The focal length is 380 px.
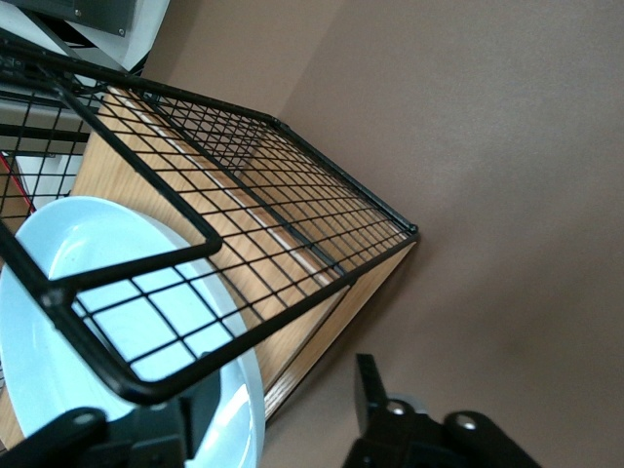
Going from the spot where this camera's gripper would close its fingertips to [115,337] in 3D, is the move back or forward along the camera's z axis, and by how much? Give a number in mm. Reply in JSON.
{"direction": "forward", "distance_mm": 41}

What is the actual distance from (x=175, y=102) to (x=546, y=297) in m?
0.274

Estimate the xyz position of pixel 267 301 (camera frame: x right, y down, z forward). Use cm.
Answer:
(-1.8, 2.6, 14.7)

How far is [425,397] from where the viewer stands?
1.001ft

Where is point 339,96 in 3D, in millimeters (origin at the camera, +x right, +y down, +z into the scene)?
(20, -112, 302)

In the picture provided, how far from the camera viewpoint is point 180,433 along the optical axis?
97mm

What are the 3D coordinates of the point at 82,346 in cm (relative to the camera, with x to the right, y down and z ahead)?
(-4.3, 2.0, 6.9)

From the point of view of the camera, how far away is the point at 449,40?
10.30 inches

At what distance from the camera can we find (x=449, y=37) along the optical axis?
0.261 meters

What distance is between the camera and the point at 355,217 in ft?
0.779

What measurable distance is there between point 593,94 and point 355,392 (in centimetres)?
23.0

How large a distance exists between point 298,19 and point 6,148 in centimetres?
25.8

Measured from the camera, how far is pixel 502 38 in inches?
9.75

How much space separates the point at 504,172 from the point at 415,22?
0.124m

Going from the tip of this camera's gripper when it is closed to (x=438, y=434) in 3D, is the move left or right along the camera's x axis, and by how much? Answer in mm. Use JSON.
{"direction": "right", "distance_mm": 47}

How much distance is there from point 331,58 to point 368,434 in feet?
0.922

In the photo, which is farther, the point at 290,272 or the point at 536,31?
the point at 536,31

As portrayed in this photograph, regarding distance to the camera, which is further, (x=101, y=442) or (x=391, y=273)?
(x=391, y=273)

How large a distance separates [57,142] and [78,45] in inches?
5.87

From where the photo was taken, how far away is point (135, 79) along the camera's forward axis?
198 mm

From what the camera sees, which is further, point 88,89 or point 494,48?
point 494,48

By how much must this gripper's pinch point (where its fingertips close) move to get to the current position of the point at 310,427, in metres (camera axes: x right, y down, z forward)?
(0.007, 0.125, 0.197)

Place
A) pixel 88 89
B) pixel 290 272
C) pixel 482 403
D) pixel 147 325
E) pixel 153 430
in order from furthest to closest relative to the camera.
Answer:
pixel 482 403 → pixel 147 325 → pixel 88 89 → pixel 290 272 → pixel 153 430

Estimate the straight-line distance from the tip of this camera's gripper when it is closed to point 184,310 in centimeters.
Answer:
5.6

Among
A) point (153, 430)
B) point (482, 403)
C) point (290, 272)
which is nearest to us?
point (153, 430)

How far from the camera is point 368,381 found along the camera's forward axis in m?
0.133

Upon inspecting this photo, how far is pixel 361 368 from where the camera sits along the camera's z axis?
14.2 centimetres
